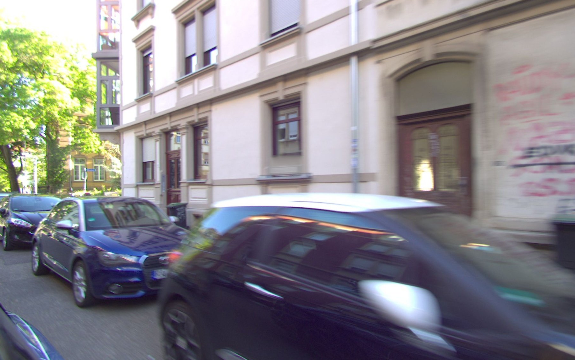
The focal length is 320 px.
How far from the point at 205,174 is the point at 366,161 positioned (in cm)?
582

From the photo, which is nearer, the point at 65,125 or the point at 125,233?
the point at 125,233

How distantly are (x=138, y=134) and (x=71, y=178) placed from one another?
36195 mm

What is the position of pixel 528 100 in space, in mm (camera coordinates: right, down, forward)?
(3386, -1088, 4450)

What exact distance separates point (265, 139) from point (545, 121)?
5.45 meters

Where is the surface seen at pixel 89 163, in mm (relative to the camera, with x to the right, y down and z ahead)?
(-26463, -2193, 42642)

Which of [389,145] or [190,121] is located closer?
[389,145]

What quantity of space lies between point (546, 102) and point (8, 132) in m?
36.1

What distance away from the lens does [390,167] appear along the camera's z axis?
227 inches

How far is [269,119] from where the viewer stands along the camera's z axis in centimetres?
800

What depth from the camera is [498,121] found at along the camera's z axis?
4704 millimetres

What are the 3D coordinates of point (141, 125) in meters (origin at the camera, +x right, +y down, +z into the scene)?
(-5.53, -2.03, 12.13)

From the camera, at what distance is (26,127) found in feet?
94.4

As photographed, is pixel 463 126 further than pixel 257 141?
No

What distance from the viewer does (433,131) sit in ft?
17.9

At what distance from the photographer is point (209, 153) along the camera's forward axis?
1090cm

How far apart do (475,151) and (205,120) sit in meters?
7.30

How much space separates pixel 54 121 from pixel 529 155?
36610 mm

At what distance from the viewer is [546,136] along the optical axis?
4.32m

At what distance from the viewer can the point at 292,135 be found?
8.44 meters

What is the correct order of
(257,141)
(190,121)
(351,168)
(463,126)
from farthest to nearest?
1. (190,121)
2. (257,141)
3. (351,168)
4. (463,126)

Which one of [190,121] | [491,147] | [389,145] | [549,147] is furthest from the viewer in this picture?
[190,121]

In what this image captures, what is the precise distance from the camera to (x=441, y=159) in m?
5.39
